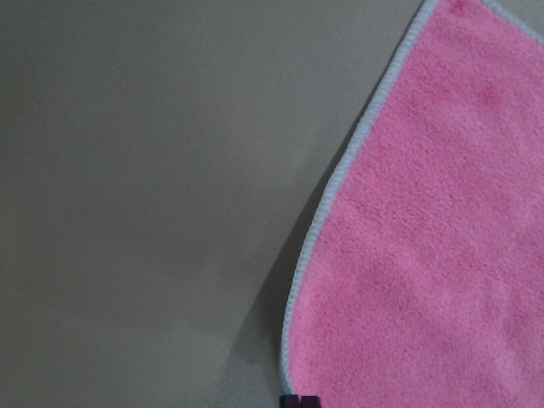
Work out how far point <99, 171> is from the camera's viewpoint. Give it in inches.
In camera coordinates, point <99, 171> has a depth of 6.8in.
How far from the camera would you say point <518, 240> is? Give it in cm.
From the viewpoint of this photo, point <518, 240> is 21.0cm away.
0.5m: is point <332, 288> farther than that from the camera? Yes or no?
no
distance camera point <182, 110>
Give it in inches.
The camera sees point <182, 110> at a depth of 7.0in.
